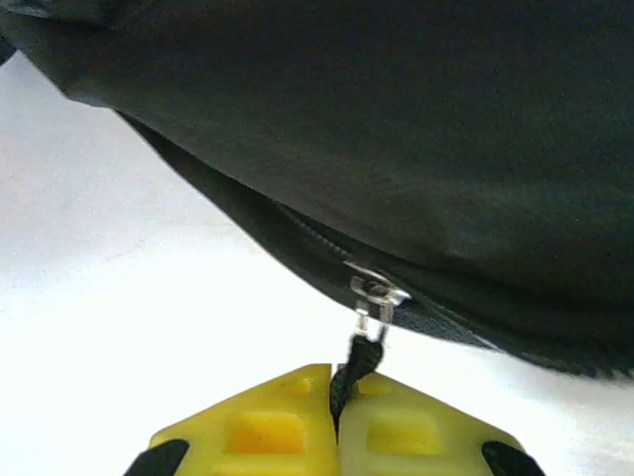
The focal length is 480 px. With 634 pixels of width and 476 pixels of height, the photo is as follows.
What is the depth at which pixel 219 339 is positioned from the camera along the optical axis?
0.815 ft

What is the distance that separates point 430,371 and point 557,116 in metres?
0.124

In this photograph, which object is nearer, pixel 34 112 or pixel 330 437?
pixel 330 437

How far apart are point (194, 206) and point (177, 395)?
106 mm

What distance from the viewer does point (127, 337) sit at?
0.277 m

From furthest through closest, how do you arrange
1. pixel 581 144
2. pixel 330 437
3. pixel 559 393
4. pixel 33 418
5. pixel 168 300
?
pixel 33 418 → pixel 168 300 → pixel 559 393 → pixel 581 144 → pixel 330 437

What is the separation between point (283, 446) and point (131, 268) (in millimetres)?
218

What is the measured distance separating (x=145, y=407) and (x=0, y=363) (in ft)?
0.435

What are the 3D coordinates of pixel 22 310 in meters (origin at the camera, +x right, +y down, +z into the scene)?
(-0.193, 0.047, 0.316)

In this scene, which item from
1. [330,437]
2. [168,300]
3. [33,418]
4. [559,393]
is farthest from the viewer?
[33,418]

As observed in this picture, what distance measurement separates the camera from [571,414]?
0.181m

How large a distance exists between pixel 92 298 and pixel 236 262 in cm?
10.8

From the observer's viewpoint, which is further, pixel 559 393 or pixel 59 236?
pixel 59 236

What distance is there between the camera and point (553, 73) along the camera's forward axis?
0.117 meters

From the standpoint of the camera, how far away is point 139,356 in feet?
0.901

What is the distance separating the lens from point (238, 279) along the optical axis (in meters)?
0.238

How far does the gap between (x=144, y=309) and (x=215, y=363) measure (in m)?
0.053

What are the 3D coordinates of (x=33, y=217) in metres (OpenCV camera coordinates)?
(-0.178, -0.013, 0.299)

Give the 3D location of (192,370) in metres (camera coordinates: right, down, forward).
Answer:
(-0.066, 0.071, 0.259)

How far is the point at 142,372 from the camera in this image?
0.905 ft

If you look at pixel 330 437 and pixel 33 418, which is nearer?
pixel 330 437

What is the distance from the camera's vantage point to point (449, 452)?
6.3 centimetres

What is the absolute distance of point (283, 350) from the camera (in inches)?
9.16
